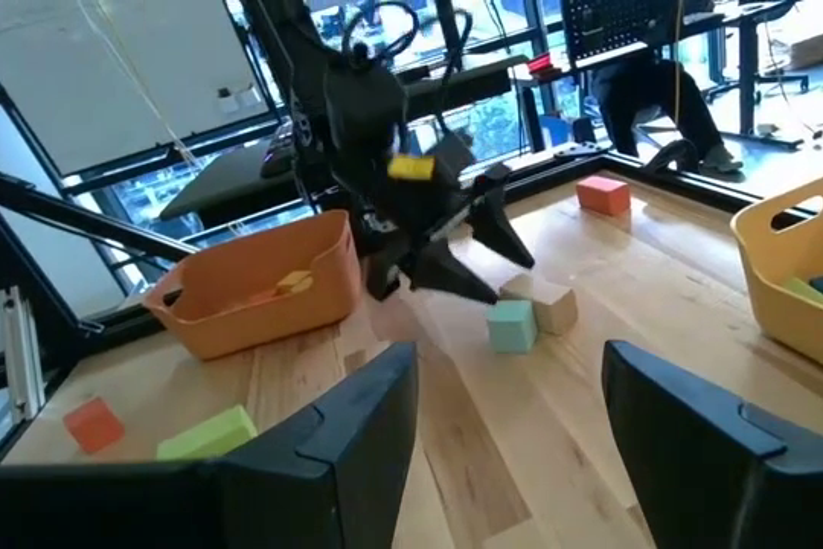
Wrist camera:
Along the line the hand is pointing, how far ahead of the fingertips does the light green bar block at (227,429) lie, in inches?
7.5

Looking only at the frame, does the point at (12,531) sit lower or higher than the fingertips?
lower

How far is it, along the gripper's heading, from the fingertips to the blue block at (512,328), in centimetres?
24.5

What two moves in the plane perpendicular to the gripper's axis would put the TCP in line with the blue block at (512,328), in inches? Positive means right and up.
(0.9, -4.5)

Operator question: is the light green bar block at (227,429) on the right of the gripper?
no

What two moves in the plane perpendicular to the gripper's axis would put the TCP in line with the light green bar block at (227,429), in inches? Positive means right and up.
(-7.1, -6.6)

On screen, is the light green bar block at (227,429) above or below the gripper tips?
below

